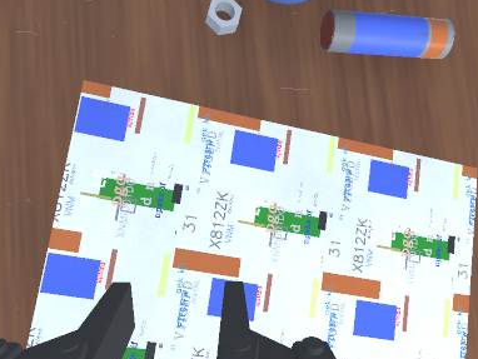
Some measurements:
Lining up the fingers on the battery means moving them 0.090 m right and 0.072 m up.
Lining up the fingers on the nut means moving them 0.008 m right and 0.085 m up.
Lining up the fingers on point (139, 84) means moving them 0.035 m left and 0.049 m up.
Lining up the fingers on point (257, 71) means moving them 0.023 m right and 0.054 m up.
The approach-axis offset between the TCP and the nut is 0.158 m.
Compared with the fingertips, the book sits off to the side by 0.030 m right.
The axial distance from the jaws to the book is 0.095 m.
